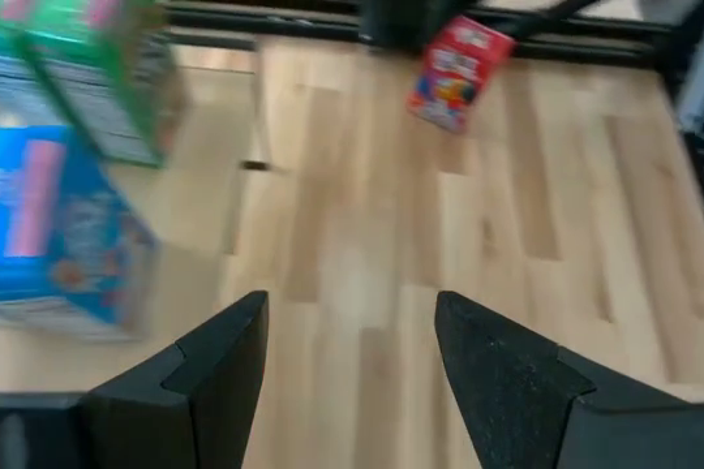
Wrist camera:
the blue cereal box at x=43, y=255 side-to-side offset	Left 120mm.
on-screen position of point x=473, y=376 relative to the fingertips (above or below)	Below.
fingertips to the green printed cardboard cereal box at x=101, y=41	Left 126mm, up 78mm, forward 146mm.
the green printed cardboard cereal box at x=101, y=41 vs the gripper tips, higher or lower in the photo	Higher.
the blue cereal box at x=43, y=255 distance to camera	167mm.
